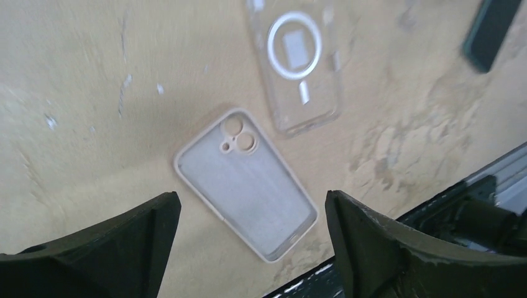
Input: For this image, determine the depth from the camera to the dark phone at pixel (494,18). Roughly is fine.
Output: About 36 centimetres
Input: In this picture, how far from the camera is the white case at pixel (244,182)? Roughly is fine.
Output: About 24 centimetres
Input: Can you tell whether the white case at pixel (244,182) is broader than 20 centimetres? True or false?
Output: False
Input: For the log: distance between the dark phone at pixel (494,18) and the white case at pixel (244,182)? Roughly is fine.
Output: About 40 centimetres
